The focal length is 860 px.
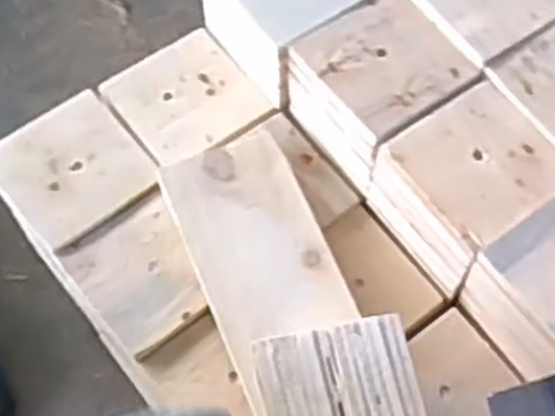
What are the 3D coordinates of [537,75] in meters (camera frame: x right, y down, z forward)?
(0.170, -0.086, 0.548)

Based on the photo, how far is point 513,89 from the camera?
0.545 m

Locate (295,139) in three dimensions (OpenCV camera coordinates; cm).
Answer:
(1.5, -4.8, 62.3)

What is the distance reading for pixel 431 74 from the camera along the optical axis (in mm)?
554

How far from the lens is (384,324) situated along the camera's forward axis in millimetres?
443

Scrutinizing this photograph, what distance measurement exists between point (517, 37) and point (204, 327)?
0.279 metres

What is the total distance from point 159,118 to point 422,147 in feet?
0.666

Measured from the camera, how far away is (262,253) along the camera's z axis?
0.564 meters

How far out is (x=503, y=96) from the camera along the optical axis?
54.4 centimetres

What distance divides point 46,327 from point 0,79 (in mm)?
310

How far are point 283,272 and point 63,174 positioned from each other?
0.561ft

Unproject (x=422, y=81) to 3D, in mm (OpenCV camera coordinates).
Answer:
(95, -81, 551)

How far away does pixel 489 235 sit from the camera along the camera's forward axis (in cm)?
49.9

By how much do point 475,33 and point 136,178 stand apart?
0.820 ft

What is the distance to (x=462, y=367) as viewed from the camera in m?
0.543

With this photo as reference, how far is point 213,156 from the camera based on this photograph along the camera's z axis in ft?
1.970

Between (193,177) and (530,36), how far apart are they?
24.3 centimetres

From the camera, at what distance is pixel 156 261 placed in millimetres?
586
